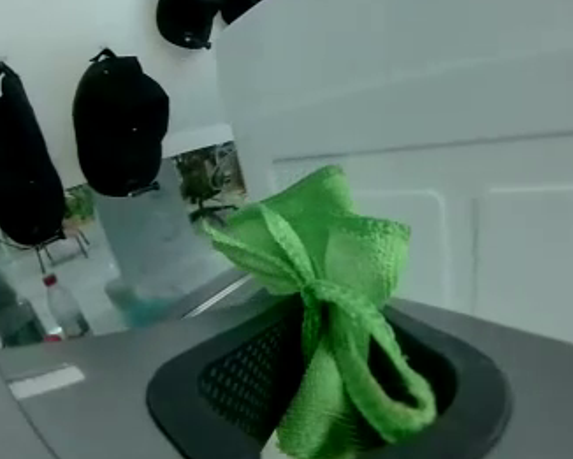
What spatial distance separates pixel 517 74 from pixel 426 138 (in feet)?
0.111

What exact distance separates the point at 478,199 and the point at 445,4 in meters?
0.062

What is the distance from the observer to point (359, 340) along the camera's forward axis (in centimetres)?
7.5

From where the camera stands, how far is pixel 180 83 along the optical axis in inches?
19.79

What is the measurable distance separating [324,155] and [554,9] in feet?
0.303

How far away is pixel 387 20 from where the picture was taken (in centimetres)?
6.3

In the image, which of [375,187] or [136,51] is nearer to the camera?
[375,187]

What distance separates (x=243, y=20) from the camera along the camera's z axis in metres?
0.101

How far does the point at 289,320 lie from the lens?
0.095 metres

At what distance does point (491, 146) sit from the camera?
6.1cm

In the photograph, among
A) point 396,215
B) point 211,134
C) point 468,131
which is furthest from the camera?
point 211,134

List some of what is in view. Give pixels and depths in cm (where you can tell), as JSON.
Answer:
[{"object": "green cloth", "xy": [324, 268], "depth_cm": 9.4}, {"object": "water dispenser", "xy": [559, 125]}]

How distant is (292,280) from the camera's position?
4.11 inches

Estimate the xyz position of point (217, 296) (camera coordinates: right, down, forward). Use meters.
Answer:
(-0.170, 0.165, 0.668)

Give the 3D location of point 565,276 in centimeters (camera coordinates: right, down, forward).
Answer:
(9.0, 2.2, 6.2)

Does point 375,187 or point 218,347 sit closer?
point 218,347

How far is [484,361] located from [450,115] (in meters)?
0.069

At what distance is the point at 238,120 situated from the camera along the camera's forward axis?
0.130m
